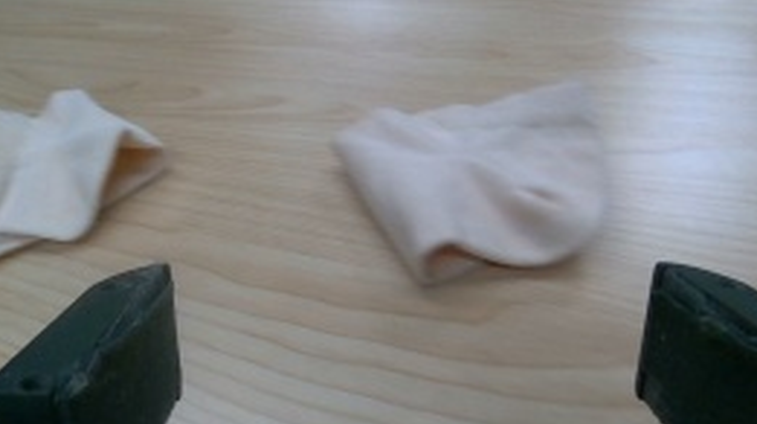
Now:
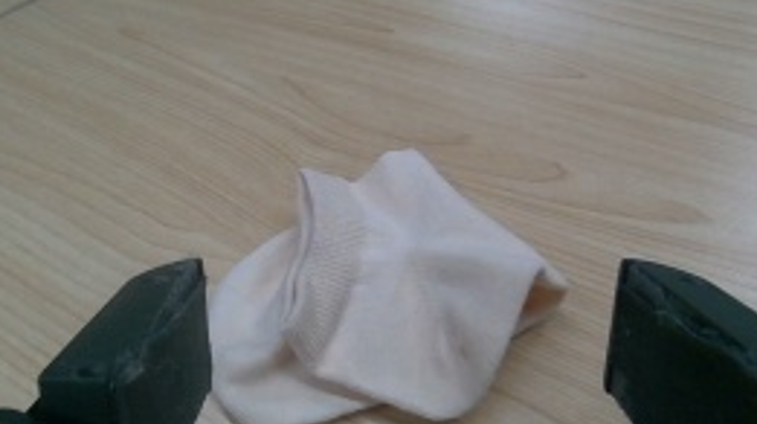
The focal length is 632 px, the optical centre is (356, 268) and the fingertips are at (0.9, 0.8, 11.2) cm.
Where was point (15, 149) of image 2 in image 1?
out of view
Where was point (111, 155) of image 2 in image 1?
out of view
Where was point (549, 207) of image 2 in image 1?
[184, 113]
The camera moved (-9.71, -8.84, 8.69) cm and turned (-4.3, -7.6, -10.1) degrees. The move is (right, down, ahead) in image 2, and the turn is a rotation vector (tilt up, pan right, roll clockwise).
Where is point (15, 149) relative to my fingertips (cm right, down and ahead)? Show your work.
Same point in image 1: out of view, so can't triangulate
Estimated depth ≈ 28.8 cm
Right of the camera ≈ -15.7 cm
Down from the camera ≈ -5.5 cm
Offset = (right, down, depth) - fingertips = (-15.7, -5.5, 28.8) - (0.9, 0.8, 11.2) = (-16.6, -6.3, 17.6) cm
Would the fingertips close on that exact spot? no
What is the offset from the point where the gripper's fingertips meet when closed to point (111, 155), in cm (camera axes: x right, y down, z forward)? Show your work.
Same point in image 1: out of view, so can't triangulate
Estimated depth ≈ 27.7 cm
Right of the camera = (x - centre x) * depth / focal length = (111 - 356) * 27.7 / 632 = -10.7 cm
Down from the camera = (y - centre y) * depth / focal length = (155 - 268) * 27.7 / 632 = -5.0 cm
Offset = (right, down, depth) - fingertips = (-10.7, -5.0, 27.7) - (0.9, 0.8, 11.2) = (-11.6, -5.8, 16.5) cm
Would the fingertips close on that exact spot? no
